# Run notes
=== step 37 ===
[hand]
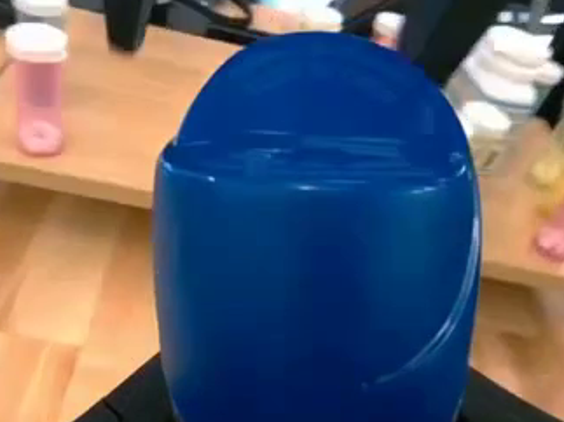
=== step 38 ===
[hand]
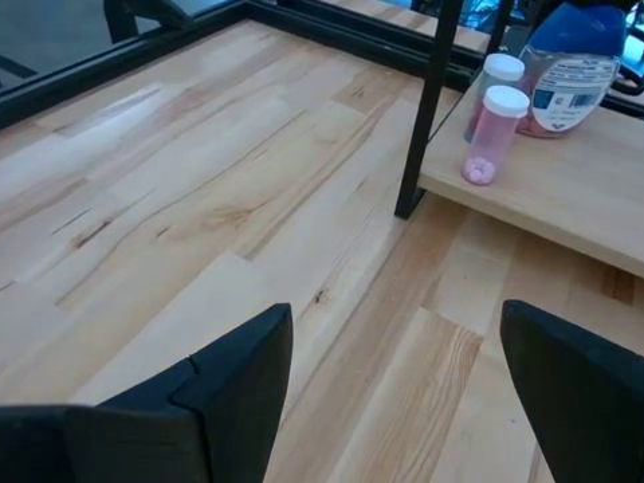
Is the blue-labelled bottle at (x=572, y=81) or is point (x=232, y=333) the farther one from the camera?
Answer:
blue-labelled bottle at (x=572, y=81)
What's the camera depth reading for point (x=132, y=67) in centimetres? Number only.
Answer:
45.3
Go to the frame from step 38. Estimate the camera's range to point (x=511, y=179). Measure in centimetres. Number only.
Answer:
29.7
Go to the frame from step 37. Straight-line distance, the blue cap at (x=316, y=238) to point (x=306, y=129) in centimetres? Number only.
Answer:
1.8
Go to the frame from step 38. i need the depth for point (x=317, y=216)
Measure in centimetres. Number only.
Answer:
32.5
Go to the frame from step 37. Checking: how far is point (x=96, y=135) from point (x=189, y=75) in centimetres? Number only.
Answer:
10.1
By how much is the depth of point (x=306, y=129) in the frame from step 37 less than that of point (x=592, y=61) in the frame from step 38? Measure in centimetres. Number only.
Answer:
22.0
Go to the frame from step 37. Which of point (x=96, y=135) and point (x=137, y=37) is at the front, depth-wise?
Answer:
point (x=137, y=37)
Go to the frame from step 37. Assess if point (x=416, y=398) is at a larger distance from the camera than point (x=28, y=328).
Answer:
no
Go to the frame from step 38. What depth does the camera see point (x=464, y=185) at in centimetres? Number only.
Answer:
28.9
